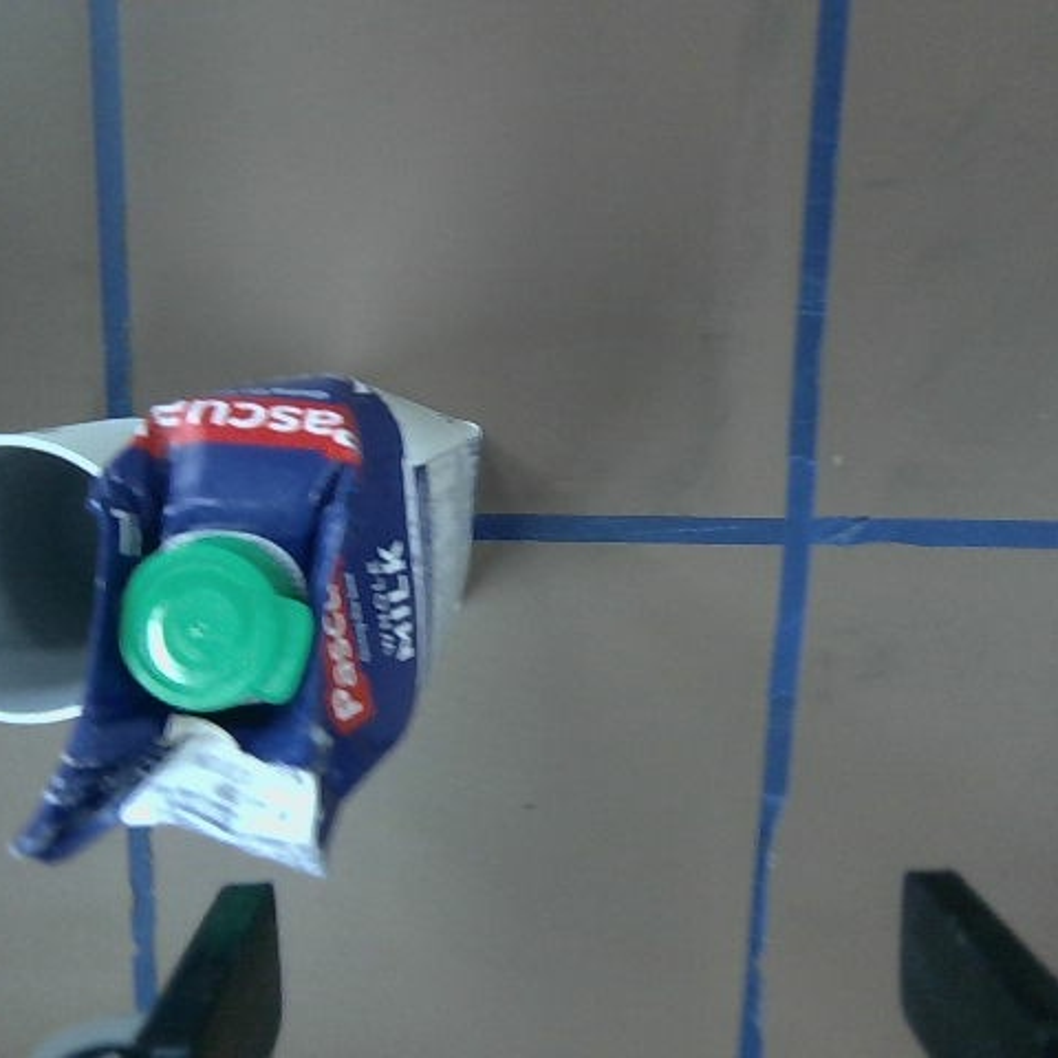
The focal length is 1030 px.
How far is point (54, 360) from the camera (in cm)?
36.6
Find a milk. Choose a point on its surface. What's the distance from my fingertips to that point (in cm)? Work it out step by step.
Where the fingertips would meet: pixel (582, 898), depth ~ 16.0 cm
Milk: pixel (261, 618), depth ~ 17.8 cm
Ahead = object depth - fingertip depth = 17.8 - 16.0 = 1.8 cm
Right of the fingertips ~ -5.4 cm
Down from the fingertips ~ -4.2 cm
Total distance = sqrt(ahead**2 + right**2 + down**2) = sqrt(1.8**2 + (-5.4)**2 + (-4.2)**2) = 7.1 cm
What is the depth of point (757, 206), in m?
0.346
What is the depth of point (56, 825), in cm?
18.0
